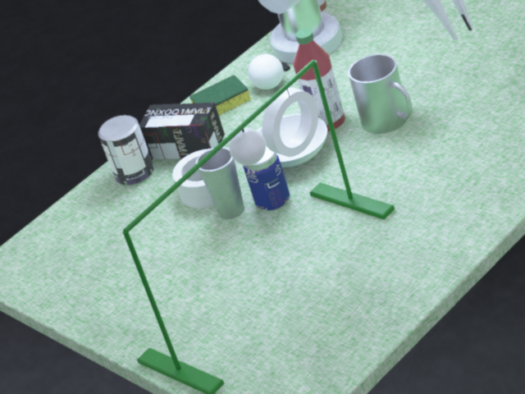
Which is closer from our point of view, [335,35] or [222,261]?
[222,261]

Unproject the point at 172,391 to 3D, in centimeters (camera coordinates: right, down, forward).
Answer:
(-13.7, 29.6, 234.2)

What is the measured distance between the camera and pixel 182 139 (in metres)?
2.79

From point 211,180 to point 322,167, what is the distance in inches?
8.71

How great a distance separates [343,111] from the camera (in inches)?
109.52

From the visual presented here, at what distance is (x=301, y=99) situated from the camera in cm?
242.1

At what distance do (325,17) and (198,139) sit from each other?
1.374 ft

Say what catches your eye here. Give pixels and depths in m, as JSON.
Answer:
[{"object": "cup", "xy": [222, 183], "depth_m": 2.588}, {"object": "ball", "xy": [266, 71], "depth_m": 2.886}]

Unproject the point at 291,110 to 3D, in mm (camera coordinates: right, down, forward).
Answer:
(54, -161, 2857)

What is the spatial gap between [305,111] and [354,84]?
0.835ft

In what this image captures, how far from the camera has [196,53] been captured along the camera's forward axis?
184.75 inches

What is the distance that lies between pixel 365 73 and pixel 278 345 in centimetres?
61.2

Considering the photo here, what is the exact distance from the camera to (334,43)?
297.0cm

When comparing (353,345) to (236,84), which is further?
(236,84)

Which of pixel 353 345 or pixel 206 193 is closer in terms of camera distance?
pixel 353 345

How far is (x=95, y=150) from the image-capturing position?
4.41 meters

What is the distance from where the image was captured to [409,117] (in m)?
2.75

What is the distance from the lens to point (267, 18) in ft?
15.60
